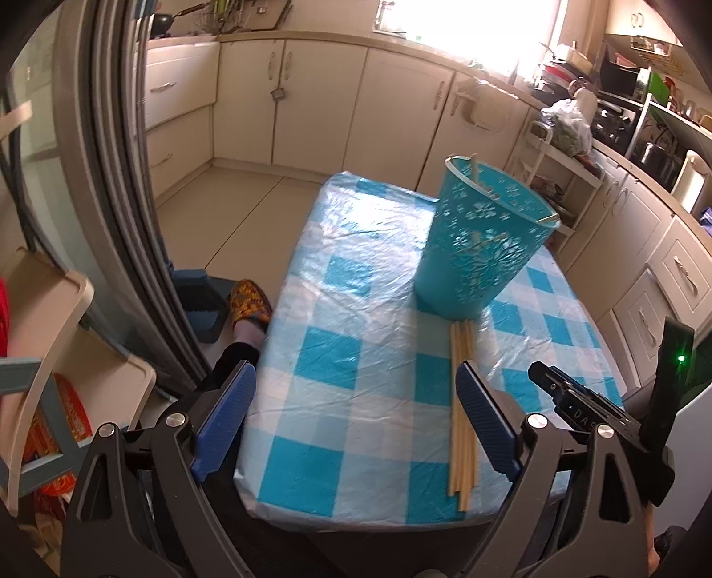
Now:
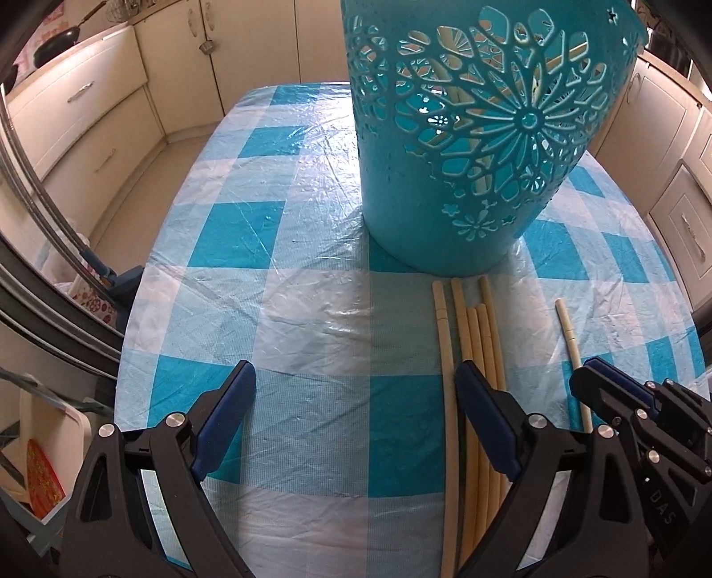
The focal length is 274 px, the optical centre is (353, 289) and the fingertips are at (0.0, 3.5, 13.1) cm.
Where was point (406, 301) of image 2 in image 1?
[433, 326]
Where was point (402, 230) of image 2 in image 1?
[434, 294]
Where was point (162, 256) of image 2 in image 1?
[302, 275]
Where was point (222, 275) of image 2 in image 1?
[344, 295]
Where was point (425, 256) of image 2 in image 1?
[442, 307]
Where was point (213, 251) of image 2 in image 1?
[337, 281]
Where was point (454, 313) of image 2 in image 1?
[456, 336]
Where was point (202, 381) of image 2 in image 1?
[336, 341]
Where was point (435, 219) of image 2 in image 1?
[451, 292]
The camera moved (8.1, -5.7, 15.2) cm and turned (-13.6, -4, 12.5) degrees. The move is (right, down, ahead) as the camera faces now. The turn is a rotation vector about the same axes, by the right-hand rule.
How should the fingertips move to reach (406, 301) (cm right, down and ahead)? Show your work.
Same point in image 1: (433, 326)
Lens distortion: small
Without the rotation = (433, 326) rotated by (13.6, 4, -12.5) degrees = (454, 240)
Parallax in y = 240 - 301 = -61 px
Pixels from centre = 240 - 289 = -49 px
Depth = (focal length * move down - pixels from centre * move ahead) / parallax = (274 * (-5.7) - (-49) * 15.2) / (-61) = (-1561.8 - (-744.8)) / (-61) = -817 / (-61) = 13.4 cm
Right of the camera = (x - centre x) * depth / focal length = (406 - 353) * 13.4 / 274 = 2.6 cm
Down from the camera = (y - centre y) * depth / focal length = (301 - 289) * 13.4 / 274 = 0.6 cm
Offset = (right, down, depth) - fingertips = (2.6, 0.6, 13.4) - (0.0, 3.5, 13.1) = (2.6, -2.9, 0.3) cm
Is that point where the fingertips would close? no
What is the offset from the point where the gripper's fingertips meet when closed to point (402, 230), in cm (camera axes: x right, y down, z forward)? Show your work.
Same point in image 1: (434, 294)
Lens distortion: too large to triangulate
Estimated depth ~ 13.2 cm
Right of the camera = (x - centre x) * depth / focal length = (402 - 353) * 13.2 / 274 = 2.4 cm
Down from the camera = (y - centre y) * depth / focal length = (230 - 289) * 13.2 / 274 = -2.8 cm
Offset = (right, down, depth) - fingertips = (2.4, -2.8, 13.2) - (0.0, 3.5, 13.1) = (2.4, -6.3, 0.1) cm
Is that point where the fingertips would close? no
